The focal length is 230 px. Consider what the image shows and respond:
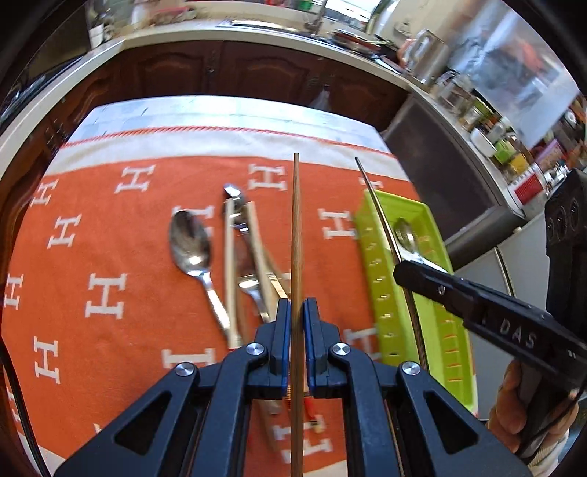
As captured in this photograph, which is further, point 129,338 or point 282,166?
point 282,166

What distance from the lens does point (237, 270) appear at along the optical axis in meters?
0.209

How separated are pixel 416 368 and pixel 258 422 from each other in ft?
0.510

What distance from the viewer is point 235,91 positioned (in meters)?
0.637

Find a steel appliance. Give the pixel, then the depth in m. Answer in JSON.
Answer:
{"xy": [440, 161], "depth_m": 0.612}

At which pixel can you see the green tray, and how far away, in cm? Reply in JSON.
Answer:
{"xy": [440, 323], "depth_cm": 24.1}

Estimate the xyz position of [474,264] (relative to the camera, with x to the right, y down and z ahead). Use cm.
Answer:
(56.2, 4.7, 52.8)

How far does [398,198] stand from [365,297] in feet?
0.462

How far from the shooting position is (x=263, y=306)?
0.200 meters

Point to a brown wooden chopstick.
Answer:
(296,228)

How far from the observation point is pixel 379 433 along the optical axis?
0.040 m

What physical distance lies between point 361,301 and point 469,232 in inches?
22.13

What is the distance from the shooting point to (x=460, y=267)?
617mm

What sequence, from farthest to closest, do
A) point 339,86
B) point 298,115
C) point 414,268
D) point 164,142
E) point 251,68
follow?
1. point 339,86
2. point 251,68
3. point 298,115
4. point 164,142
5. point 414,268

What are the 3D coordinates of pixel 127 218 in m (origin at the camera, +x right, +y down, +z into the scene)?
(-0.181, -0.034, 0.198)

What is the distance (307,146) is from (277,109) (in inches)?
5.16

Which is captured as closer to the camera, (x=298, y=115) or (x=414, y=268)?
(x=414, y=268)

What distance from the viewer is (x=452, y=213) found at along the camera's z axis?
0.595 meters

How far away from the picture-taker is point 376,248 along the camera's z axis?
237 mm

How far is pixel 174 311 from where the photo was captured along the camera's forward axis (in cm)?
17.6
